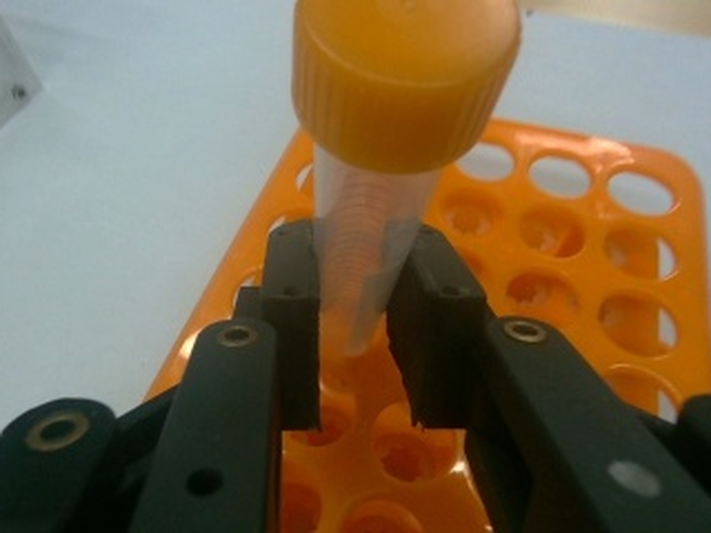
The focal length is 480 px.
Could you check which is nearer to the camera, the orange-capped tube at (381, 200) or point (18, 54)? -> The orange-capped tube at (381, 200)
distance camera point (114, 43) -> 27.5cm
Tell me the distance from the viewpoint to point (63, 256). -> 19.2cm
